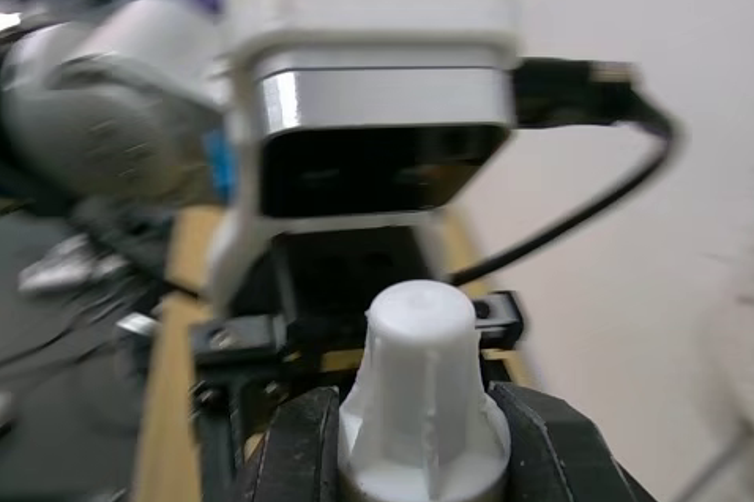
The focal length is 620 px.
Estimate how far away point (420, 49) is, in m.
0.100
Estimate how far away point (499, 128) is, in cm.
10.6
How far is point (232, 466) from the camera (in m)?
0.130
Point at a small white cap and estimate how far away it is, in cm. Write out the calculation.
Pixel: (425, 444)
Edge pixels: (340, 432), (508, 436)
Span in the image = √((508 - 340)² + (436 - 432)²) = 168 px
Physical span ≈ 2.4 cm
Depth = focal length × physical span / span in the image = 620 × 2.4 / 168 = 8.9 cm
